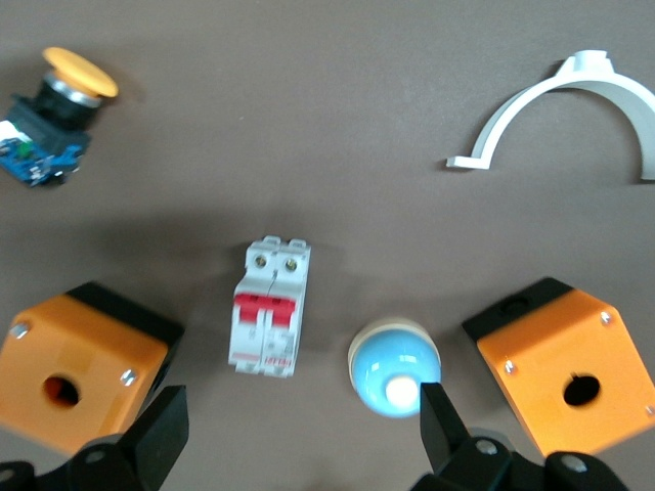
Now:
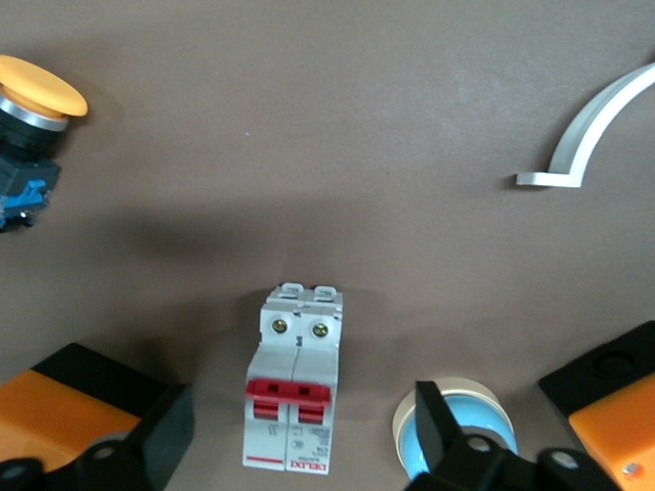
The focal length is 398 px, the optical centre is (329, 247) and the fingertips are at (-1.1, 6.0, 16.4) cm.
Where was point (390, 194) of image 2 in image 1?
[350, 170]
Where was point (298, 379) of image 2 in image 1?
[273, 294]
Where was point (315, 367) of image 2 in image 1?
[286, 288]
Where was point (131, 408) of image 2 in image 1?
[140, 327]
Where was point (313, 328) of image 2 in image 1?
[286, 263]
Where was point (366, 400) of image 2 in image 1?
[327, 333]
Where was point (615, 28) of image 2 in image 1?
[519, 53]
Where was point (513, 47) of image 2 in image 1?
[445, 63]
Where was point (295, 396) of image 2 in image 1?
[270, 305]
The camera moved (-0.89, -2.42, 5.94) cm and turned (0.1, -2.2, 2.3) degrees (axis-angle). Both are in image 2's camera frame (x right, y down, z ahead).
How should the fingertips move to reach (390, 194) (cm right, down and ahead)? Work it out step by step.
In image 1: (350, 170)
Lens distortion: small
With the camera's turn undone = (350, 170) rotated by (-0.1, 2.2, -2.3) degrees = (362, 169)
Shift in x = 362 - 390 = -28 px
Pixels from centre = 362 - 329 = 33 px
Depth = (focal length × move right - pixels from centre × move ahead) / shift = (398 × (-0.89) - 33 × 5.94) / (-28) = (-354.22 - 196.02) / (-28) = -550.24 / (-28) = 19.7 cm
Right of the camera = (x - centre x) × depth / focal length = (390 - 329) × 19.7 / 398 = 3.0 cm
Down from the camera = (y - centre y) × depth / focal length = (194 - 247) × 19.7 / 398 = -2.6 cm
From the fingertips = (right, down, depth) - fingertips = (3.0, -2.6, 19.7) - (-1.1, 6.0, 16.4) = (4.1, -8.6, 3.3) cm
Is that point where the fingertips would close? no
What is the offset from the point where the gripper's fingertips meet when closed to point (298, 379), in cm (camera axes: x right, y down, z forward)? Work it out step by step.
In image 1: (273, 294)
Lens distortion: small
With the camera's turn undone = (273, 294) rotated by (-0.1, 2.2, -2.3) degrees = (290, 296)
Shift in y = 296 - 379 = -83 px
Pixels from centre = 296 - 247 = 49 px
Depth = (focal length × move down - pixels from centre × move ahead) / shift = (398 × (-2.42) - 49 × 5.94) / (-83) = (-963.16 - 291.06) / (-83) = -1254.22 / (-83) = 15.1 cm
Right of the camera = (x - centre x) × depth / focal length = (298 - 329) × 15.1 / 398 = -1.2 cm
Down from the camera = (y - centre y) × depth / focal length = (379 - 247) × 15.1 / 398 = 5.0 cm
From the fingertips = (right, down, depth) - fingertips = (-1.2, 5.0, 15.1) - (-1.1, 6.0, 16.4) = (-0.1, -1.0, -1.3) cm
Is that point where the fingertips would close? maybe
